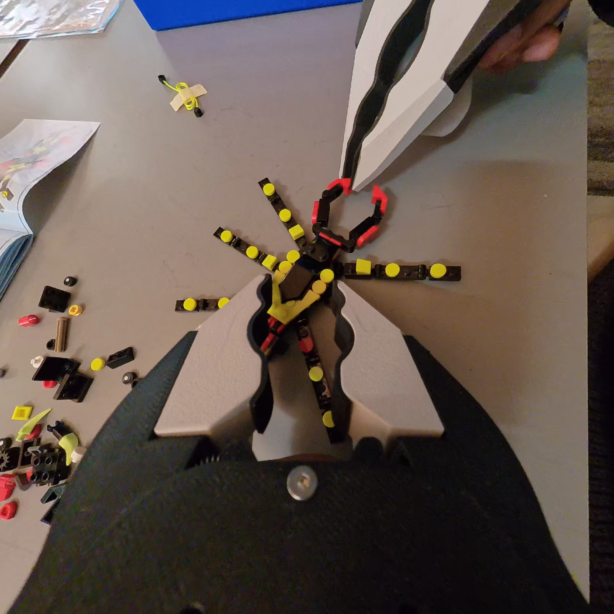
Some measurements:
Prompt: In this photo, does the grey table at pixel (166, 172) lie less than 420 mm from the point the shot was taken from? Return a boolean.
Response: true

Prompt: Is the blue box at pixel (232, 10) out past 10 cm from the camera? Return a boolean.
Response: true

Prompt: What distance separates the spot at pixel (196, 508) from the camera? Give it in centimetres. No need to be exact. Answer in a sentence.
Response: Measured from the camera, the spot at pixel (196, 508) is 5 cm away.

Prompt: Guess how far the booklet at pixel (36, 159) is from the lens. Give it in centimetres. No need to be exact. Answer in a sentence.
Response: In camera coordinates, the booklet at pixel (36, 159) has a depth of 23 cm.

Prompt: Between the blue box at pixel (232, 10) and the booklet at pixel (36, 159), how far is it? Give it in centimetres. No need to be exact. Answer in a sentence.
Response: As the crow flies, the booklet at pixel (36, 159) to the blue box at pixel (232, 10) is 24 cm.

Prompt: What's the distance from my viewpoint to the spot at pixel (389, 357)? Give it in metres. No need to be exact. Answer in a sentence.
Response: The spot at pixel (389, 357) lies at roughly 0.08 m from the camera.

